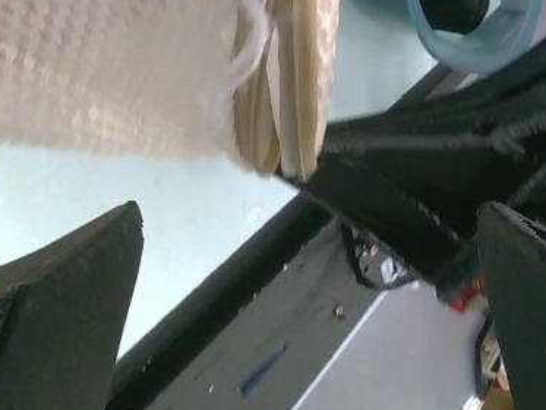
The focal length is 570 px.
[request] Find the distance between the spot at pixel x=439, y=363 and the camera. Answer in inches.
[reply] 28.2
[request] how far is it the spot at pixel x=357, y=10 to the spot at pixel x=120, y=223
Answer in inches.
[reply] 12.0
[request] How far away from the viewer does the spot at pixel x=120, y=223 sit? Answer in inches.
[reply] 5.4
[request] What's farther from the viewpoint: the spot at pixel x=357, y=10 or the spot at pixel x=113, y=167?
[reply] spot at pixel x=357, y=10
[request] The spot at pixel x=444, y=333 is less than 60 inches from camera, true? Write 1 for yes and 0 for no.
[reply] 1
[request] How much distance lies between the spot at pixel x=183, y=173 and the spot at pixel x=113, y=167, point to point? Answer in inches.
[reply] 1.8
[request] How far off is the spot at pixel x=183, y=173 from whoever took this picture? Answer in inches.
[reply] 12.3
